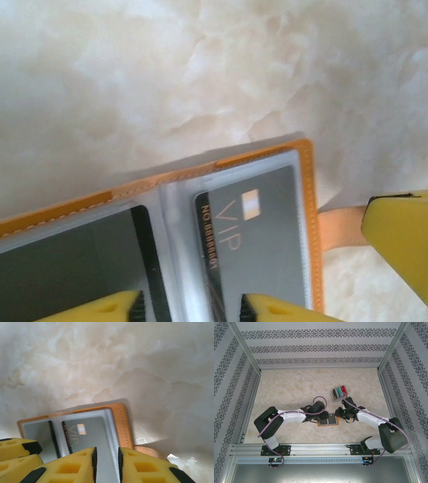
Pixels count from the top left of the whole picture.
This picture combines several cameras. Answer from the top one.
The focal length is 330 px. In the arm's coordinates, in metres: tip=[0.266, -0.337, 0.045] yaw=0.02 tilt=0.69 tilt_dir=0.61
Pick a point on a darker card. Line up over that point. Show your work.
Darker card: at (55, 274)
Going straight down, the gripper lands at: (158, 285)
Gap right in the picture ≈ -0.033 m
Gap up in the picture ≈ 0.010 m
Picture right, in the arm's axes = (cos(yaw), sin(yaw)) = (cos(0.02), sin(0.02)) = (1.000, 0.020)
Picture up, in the arm's axes = (-sin(yaw), cos(yaw)) = (-0.020, 1.000)
Move = gap right × picture right + gap up × picture up = -0.033 × (1.000, 0.020) + 0.010 × (-0.020, 1.000) = (-0.033, 0.009) m
New position = tip + move = (0.266, -0.337) + (-0.033, 0.009) = (0.233, -0.328) m
Distance to move = √((-0.033)² + 0.009²) = 0.034 m
Lined up before moving (within 0.02 m)? 0.034 ≥ 0.02, so no
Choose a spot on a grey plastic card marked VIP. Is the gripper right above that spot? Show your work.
Grey plastic card marked VIP: at (262, 229)
Going straight down, the gripper lands at: (158, 285)
Gap right in the picture ≈ 0.047 m
Gap up in the picture ≈ 0.014 m
Picture right, in the arm's axes = (cos(yaw), sin(yaw)) = (cos(0.02), sin(0.02)) = (1.000, 0.020)
Picture up, in the arm's axes = (-sin(yaw), cos(yaw)) = (-0.020, 1.000)
Move = gap right × picture right + gap up × picture up = 0.047 × (1.000, 0.020) + 0.014 × (-0.020, 1.000) = (0.047, 0.015) m
New position = tip + move = (0.266, -0.337) + (0.047, 0.015) = (0.313, -0.322) m
Distance to move = √(0.047² + 0.015²) = 0.049 m
Lined up (within 0.02 m)? 0.049 ≥ 0.02, so no
